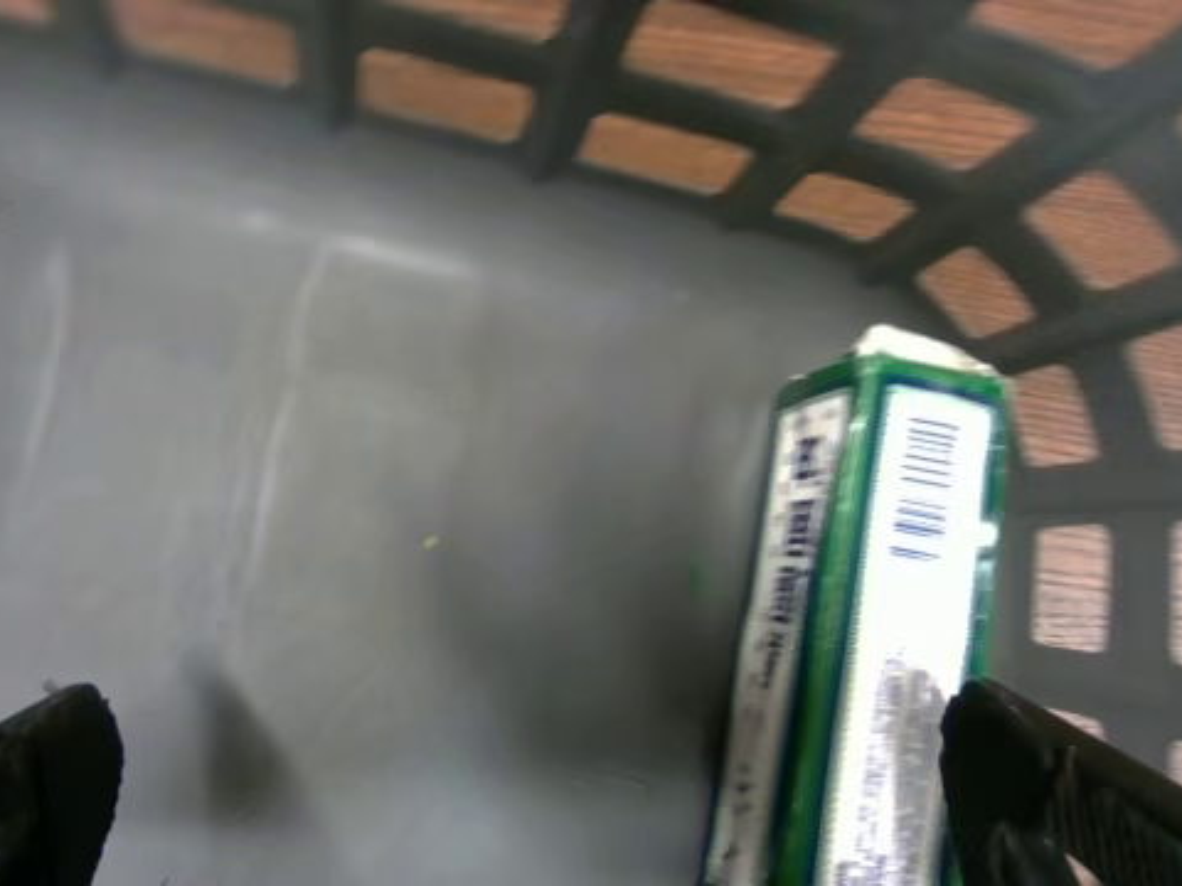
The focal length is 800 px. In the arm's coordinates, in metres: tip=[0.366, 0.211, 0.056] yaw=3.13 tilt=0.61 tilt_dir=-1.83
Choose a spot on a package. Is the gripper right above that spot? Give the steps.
Package: at (868, 606)
Spot straight below the gripper: (488, 675)
Error right in the image ≈ 0.052 m
Error up in the image ≈ 0.013 m
Image right, in the arm's axes = (cos(yaw), sin(yaw)) = (cos(3.13), sin(3.13)) = (-1.000, 0.012)
Image up, in the arm's axes = (-sin(yaw), cos(yaw)) = (-0.012, -1.000)
Move = error right * image right + error up * image up = 0.052 * (-1.000, 0.012) + 0.013 * (-0.012, -1.000) = (-0.052, -0.012) m
Target = tip + move = (0.366, 0.211) + (-0.052, -0.012) = (0.314, 0.199) m
Length of the move = sqrt((-0.052)^2 + (-0.012)^2) = 0.053 m
Lined up (within 0.02 m)? 0.053 >= 0.02, so no
